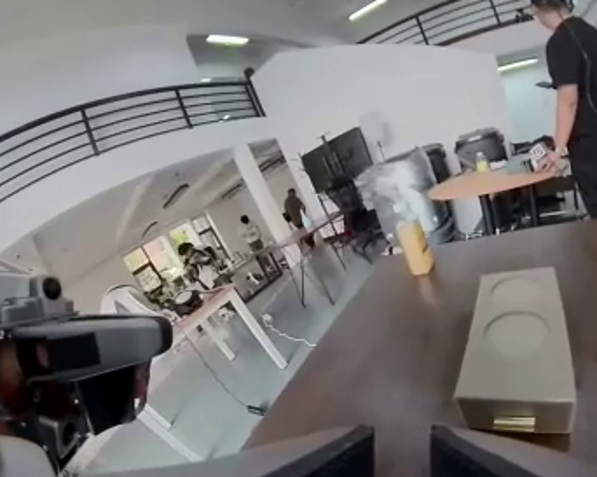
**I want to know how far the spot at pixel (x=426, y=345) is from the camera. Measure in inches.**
14.6 inches.

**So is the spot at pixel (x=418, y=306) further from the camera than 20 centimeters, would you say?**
Yes.

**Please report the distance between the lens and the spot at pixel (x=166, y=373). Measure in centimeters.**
347.1 centimeters.

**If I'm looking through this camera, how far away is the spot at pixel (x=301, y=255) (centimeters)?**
515.2 centimeters.

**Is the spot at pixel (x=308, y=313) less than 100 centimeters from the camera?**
No.

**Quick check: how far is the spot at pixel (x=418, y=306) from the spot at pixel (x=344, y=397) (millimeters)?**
246 millimeters.

